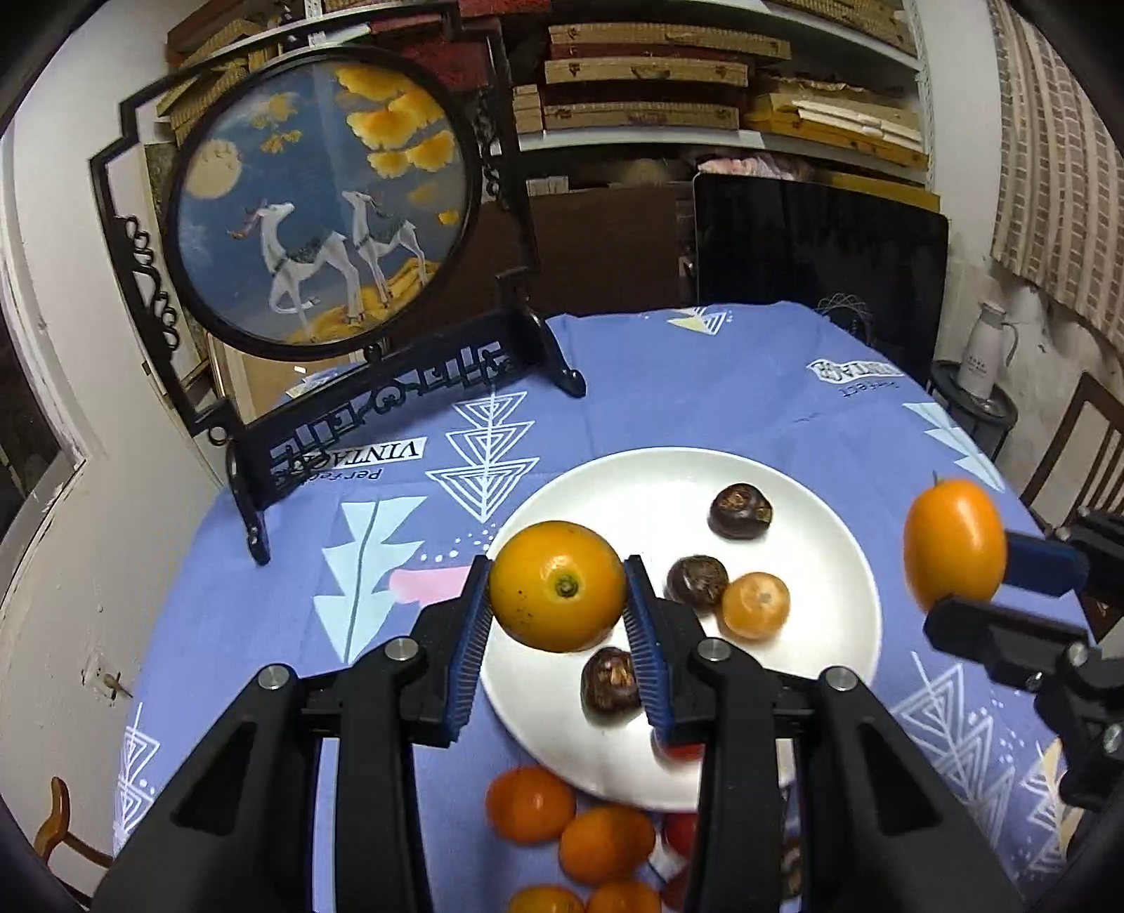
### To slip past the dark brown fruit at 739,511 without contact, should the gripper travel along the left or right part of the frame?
Left

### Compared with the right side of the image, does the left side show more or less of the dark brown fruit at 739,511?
Less

